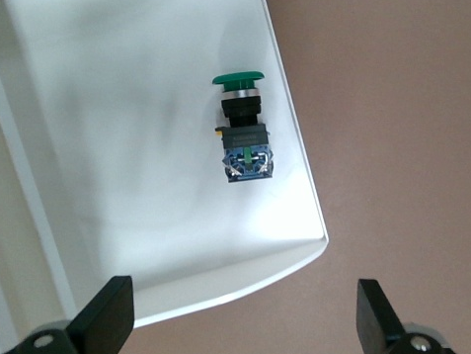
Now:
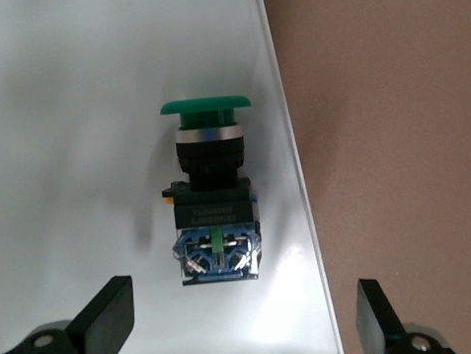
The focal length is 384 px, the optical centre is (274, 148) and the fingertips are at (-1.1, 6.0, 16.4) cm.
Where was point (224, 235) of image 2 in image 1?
[251, 152]
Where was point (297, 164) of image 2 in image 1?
[292, 111]
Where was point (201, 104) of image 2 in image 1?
[235, 76]
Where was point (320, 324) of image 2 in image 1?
[310, 215]
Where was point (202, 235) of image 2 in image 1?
[239, 153]
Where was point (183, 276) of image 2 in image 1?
[228, 178]
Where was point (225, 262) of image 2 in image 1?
[252, 168]
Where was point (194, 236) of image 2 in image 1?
[234, 153]
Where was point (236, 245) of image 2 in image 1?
[258, 159]
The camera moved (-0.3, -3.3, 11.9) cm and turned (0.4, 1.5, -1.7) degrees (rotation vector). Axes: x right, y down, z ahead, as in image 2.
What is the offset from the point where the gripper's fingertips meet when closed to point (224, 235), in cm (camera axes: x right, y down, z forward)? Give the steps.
In image 1: (251, 152)
Lens distortion: small
Corrected for the turn = (251, 152) rotated by (-0.4, -1.5, 1.7) degrees = (241, 154)
Disparity in y = 154 - 235 = -81 px
Pixels from centre = 154 - 148 = 6 px
Depth = (focal length × move down - pixels from centre × move ahead) / disparity = (384 × (-3.3) - 6 × 11.9) / (-81) = (-1267.2 - 71.4) / (-81) = -1338.6 / (-81) = 16.5 cm
Right of the camera = (x - centre x) × depth / focal length = (224 - 274) × 16.5 / 384 = -2.1 cm
Down from the camera = (y - centre y) × depth / focal length = (235 - 148) × 16.5 / 384 = 3.7 cm
From the fingertips = (right, down, depth) - fingertips = (-2.1, 3.7, 16.5) - (-1.1, 6.0, 16.4) = (-1.0, -2.3, 0.1) cm
Between the fingers? no
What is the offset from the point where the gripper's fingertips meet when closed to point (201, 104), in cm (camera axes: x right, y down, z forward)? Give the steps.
In image 1: (235, 76)
Lens distortion: small
Corrected for the turn = (235, 76) rotated by (-0.4, -1.5, 1.7) degrees = (227, 77)
Disparity in y = 77 - 104 = -27 px
Pixels from centre = 77 - 148 = -71 px
Depth = (focal length × move down - pixels from centre × move ahead) / disparity = (384 × (-3.3) - (-71) × 11.9) / (-27) = (-1267.2 - (-844.9)) / (-27) = -422.3 / (-27) = 15.6 cm
Right of the camera = (x - centre x) × depth / focal length = (201 - 274) × 15.6 / 384 = -3.0 cm
Down from the camera = (y - centre y) × depth / focal length = (104 - 148) × 15.6 / 384 = -1.8 cm
From the fingertips = (right, down, depth) - fingertips = (-3.0, -1.8, 15.6) - (-1.1, 6.0, 16.4) = (-1.9, -7.8, -0.8) cm
Between the fingers? no
